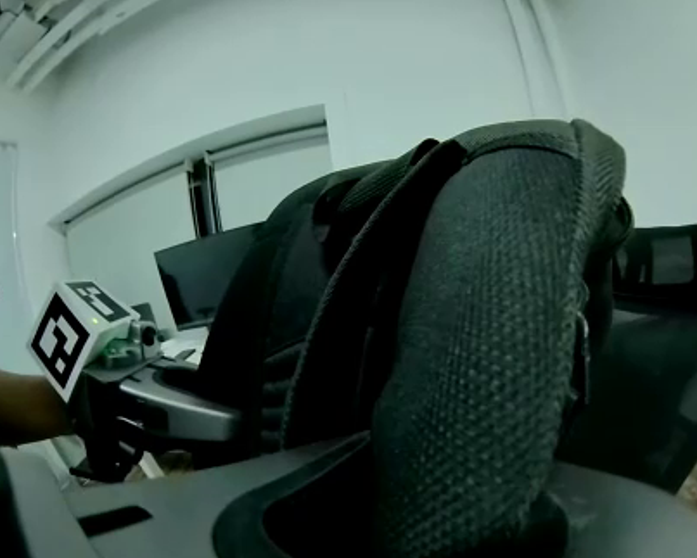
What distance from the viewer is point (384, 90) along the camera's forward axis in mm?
1298

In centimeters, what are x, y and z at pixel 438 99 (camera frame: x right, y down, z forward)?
(46.6, -102.7, 127.1)

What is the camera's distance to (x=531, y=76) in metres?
1.149

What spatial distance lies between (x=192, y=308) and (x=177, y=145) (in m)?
1.010

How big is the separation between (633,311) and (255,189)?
1.858 m

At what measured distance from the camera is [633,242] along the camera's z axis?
39.8 centimetres

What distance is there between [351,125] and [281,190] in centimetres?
58.6

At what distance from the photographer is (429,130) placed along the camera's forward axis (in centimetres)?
129.9

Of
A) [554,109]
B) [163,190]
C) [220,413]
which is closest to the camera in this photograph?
[220,413]

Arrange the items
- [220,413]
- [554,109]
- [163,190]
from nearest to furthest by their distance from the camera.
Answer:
[220,413] < [554,109] < [163,190]

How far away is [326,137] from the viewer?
1547 mm

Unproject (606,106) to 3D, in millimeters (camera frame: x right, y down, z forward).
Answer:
(1408, -1061, 921)

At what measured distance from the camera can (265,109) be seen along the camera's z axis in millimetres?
1368

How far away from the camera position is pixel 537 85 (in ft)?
3.780

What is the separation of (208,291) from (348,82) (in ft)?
4.346

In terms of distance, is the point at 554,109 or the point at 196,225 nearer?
the point at 554,109

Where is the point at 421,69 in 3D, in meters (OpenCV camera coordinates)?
(0.366, -1.213, 1.258)

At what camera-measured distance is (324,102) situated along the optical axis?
52.68 inches

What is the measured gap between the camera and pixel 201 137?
55.60 inches

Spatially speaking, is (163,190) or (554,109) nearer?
(554,109)

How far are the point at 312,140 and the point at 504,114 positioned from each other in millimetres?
1159

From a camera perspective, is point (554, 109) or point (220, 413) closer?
point (220, 413)

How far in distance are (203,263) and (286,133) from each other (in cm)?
94.3
